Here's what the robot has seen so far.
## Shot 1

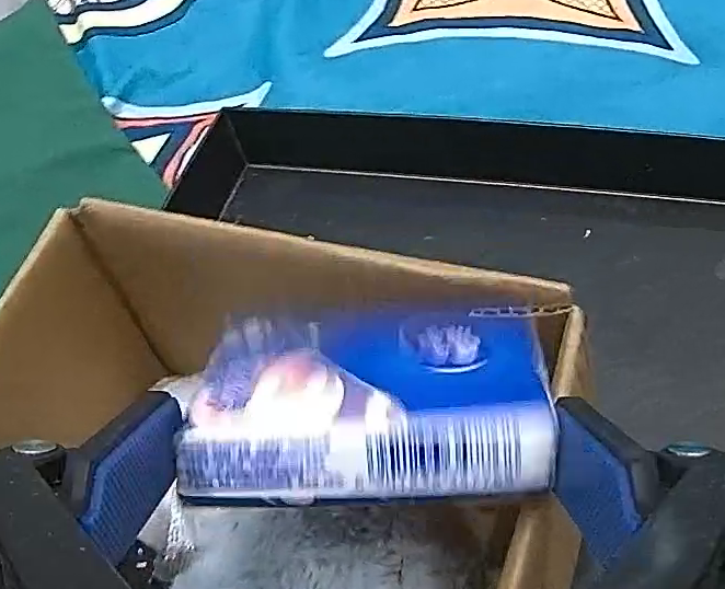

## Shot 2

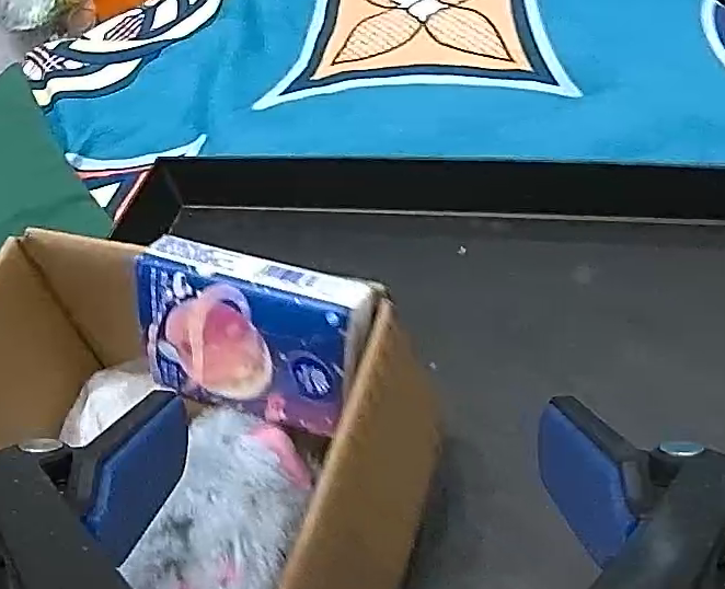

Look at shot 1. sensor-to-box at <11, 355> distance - 20.4 centimetres
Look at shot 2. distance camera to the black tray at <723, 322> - 30.3 centimetres
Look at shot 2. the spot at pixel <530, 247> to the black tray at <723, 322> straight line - 9.0 centimetres
